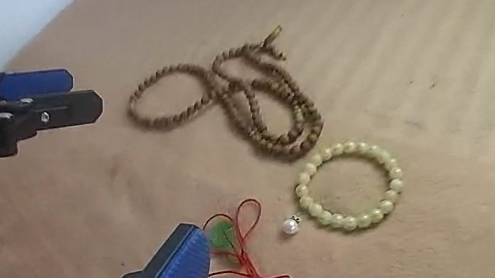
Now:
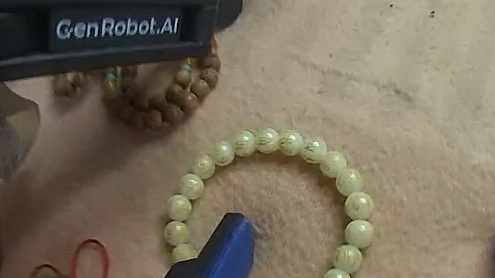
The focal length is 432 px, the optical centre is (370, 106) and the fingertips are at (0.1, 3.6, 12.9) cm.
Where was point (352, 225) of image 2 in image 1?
[393, 181]
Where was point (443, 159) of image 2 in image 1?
[437, 152]
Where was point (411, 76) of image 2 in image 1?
[421, 116]
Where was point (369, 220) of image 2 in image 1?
[401, 179]
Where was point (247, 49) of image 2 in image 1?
[334, 104]
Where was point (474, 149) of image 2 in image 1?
[453, 148]
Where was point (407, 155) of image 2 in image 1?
[419, 151]
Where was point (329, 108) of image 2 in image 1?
[379, 133]
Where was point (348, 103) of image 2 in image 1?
[389, 130]
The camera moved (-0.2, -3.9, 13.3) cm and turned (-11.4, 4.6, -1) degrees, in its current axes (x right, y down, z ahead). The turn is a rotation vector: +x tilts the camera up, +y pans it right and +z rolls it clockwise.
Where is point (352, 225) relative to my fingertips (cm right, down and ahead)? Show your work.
Same point in image 1: (393, 181)
Lens distortion: small
Corrected for the turn = (393, 181) rotated by (11.4, -4.6, 1) degrees = (358, 94)
Parallax in y = 94 − 225 = -131 px
Pixels from centre = 94 − 106 = -12 px
Depth = (focal length × move down − pixels from centre × move ahead) ÷ parallax = (432 × (-3.9) − (-12) × 13.3) ÷ (-131) = (-1684.8 − (-159.6)) ÷ (-131) = -1525.2 ÷ (-131) = 11.6 cm
Right of the camera = (x − centre x) × depth ÷ focal length = (352 − 370) × 11.6 ÷ 432 = -0.5 cm
Down from the camera = (y − centre y) × depth ÷ focal length = (225 − 106) × 11.6 ÷ 432 = 3.2 cm
Offset = (right, down, depth) − fingertips = (-0.5, 3.2, 11.6) − (0.1, 3.6, 12.9) = (-0.6, -0.4, -1.3) cm
Is that point where the fingertips would close? yes
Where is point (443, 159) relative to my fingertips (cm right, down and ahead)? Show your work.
Same point in image 1: (437, 152)
Lens distortion: small
Corrected for the turn = (437, 152) rotated by (11.4, -4.6, 1) degrees = (402, 67)
Parallax in y = 67 − 159 = -92 px
Pixels from centre = 67 − 106 = -39 px
Depth = (focal length × move down − pixels from centre × move ahead) ÷ parallax = (432 × (-3.9) − (-39) × 13.3) ÷ (-92) = (-1684.8 − (-518.7)) ÷ (-92) = -1166.1 ÷ (-92) = 12.7 cm
Right of the camera = (x − centre x) × depth ÷ focal length = (443 − 370) × 12.7 ÷ 432 = 2.1 cm
Down from the camera = (y − centre y) × depth ÷ focal length = (159 − 106) × 12.7 ÷ 432 = 1.6 cm
Offset = (right, down, depth) − fingertips = (2.1, 1.6, 12.7) − (0.1, 3.6, 12.9) = (2.0, -2.0, -0.2) cm
Is that point where the fingertips would close? no
